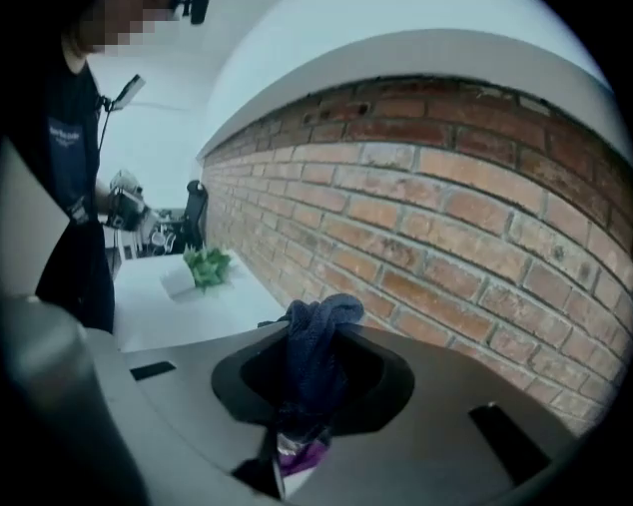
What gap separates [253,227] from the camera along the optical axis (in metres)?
0.660

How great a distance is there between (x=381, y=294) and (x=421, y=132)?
13.24 inches

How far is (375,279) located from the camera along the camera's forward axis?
30.7 centimetres

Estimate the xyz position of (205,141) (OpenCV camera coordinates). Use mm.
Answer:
(-1040, -1042, 1016)

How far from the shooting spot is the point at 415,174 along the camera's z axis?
0.756 ft

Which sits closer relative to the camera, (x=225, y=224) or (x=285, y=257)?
(x=285, y=257)

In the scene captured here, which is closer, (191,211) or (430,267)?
(430,267)

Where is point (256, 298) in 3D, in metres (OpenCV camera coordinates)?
(-0.236, 0.181, 0.557)

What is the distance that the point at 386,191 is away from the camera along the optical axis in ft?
0.894

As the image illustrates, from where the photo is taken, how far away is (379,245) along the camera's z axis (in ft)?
0.971

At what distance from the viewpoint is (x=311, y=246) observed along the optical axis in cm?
42.6

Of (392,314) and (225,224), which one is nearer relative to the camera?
(392,314)

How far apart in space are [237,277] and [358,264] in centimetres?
56.1

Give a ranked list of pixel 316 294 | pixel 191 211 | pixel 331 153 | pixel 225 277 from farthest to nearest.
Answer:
pixel 191 211 → pixel 225 277 → pixel 316 294 → pixel 331 153

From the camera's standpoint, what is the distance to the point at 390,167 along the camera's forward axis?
0.849 feet

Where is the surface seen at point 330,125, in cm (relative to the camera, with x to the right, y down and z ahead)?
(4.0, -34.5, 33.3)

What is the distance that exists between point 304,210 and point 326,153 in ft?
0.561

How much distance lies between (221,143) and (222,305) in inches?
51.29

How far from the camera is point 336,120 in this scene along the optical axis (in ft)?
1.045

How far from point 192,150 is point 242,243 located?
227.4 centimetres

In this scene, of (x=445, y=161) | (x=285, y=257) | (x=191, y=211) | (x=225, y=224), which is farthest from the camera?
(x=191, y=211)

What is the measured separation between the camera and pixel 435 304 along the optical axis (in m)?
0.229

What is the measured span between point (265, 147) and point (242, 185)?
0.270m
